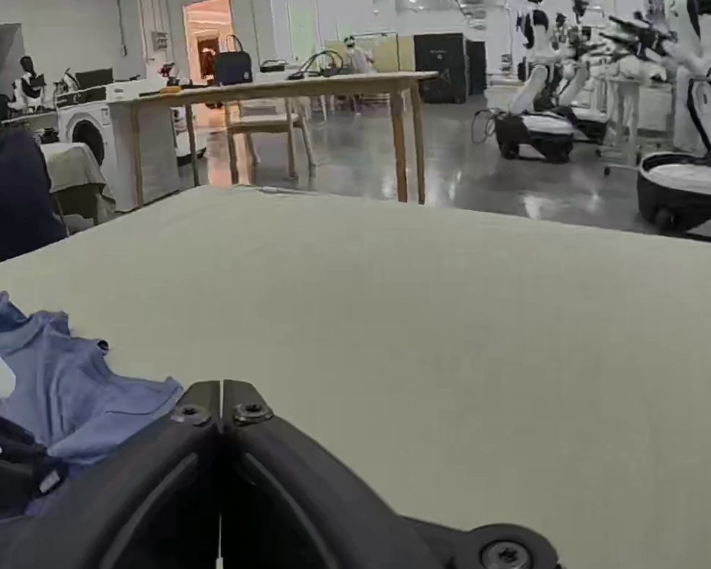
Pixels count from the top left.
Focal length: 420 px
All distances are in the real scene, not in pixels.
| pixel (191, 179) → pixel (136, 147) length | 0.89 meters. |
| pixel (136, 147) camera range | 2.14 meters. |
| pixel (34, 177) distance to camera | 1.02 meters. |
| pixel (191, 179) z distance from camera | 3.03 meters. |
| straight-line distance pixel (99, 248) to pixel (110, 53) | 7.53 meters. |
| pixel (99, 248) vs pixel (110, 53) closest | Pixel (99, 248). |
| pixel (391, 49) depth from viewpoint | 6.98 meters. |
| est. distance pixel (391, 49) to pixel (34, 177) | 7.37 meters. |
